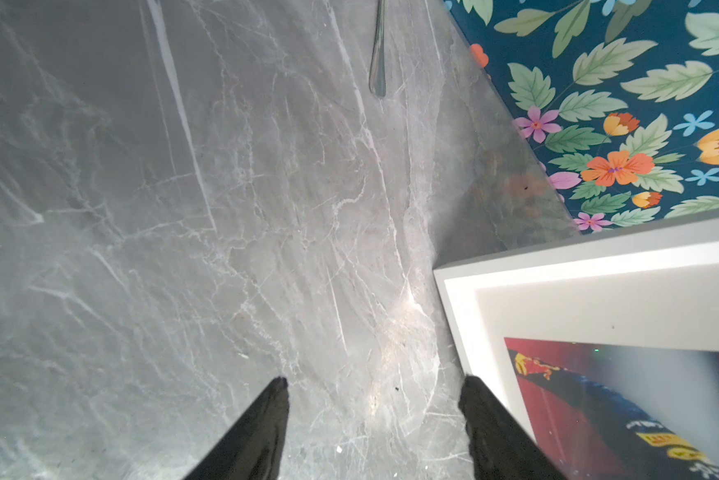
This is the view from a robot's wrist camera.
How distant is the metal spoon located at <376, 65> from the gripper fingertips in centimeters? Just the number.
24.6
